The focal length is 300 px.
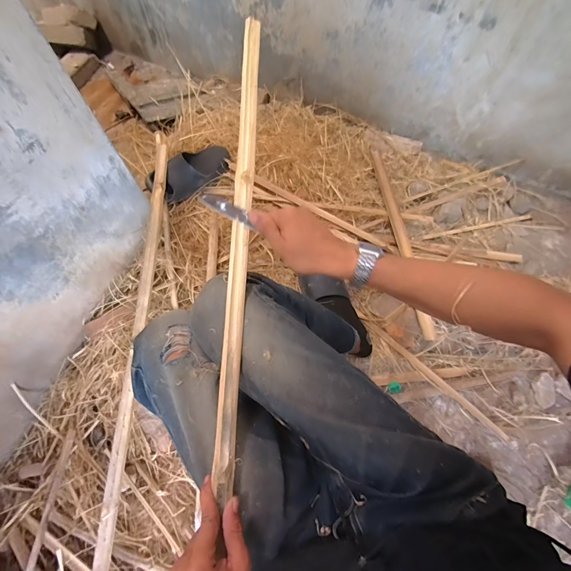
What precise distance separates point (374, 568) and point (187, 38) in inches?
62.40

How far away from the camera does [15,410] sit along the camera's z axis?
2.393ft

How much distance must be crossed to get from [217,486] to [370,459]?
0.187 meters

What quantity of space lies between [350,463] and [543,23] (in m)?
1.068

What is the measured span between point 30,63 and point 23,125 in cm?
9.5

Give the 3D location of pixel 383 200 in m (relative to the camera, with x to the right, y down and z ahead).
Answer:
(0.315, -0.276, 0.980)

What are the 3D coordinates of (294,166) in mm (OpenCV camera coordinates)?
(30, -398, 1017)

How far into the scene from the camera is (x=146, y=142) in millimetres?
1126

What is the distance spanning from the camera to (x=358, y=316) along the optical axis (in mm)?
870

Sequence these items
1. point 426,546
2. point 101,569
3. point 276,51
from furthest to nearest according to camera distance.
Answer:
1. point 276,51
2. point 101,569
3. point 426,546

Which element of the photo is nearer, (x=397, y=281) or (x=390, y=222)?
(x=397, y=281)

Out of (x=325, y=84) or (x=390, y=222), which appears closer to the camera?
(x=390, y=222)

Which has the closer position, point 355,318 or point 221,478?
point 221,478

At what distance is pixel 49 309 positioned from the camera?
713 millimetres

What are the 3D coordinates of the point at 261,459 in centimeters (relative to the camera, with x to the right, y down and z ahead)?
(-3.3, 23.2, 40.4)

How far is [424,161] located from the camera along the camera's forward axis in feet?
3.499

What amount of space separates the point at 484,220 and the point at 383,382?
64.1 centimetres

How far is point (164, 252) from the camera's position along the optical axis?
2.947 feet

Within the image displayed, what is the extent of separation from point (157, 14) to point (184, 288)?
42.46 inches

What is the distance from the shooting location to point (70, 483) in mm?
719

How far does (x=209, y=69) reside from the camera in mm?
1236

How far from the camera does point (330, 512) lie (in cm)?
39.9

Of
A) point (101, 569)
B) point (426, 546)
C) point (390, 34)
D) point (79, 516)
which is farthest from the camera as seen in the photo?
point (390, 34)
